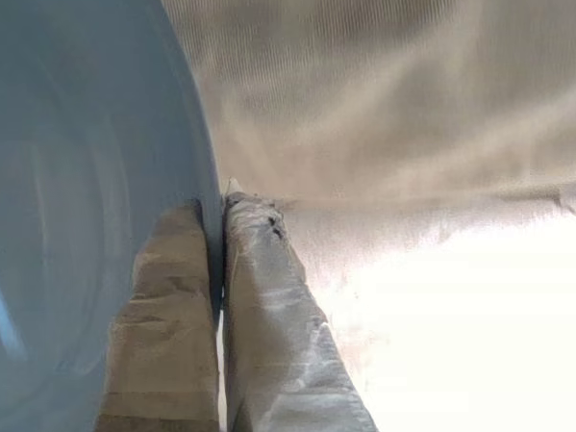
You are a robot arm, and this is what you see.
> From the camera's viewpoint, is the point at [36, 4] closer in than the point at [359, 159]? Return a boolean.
True
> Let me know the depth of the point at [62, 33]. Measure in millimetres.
Its depth is about 149 mm.
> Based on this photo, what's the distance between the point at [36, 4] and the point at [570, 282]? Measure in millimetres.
I'd say 584 mm.
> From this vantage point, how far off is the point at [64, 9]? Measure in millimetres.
Somewhere near 146 mm.
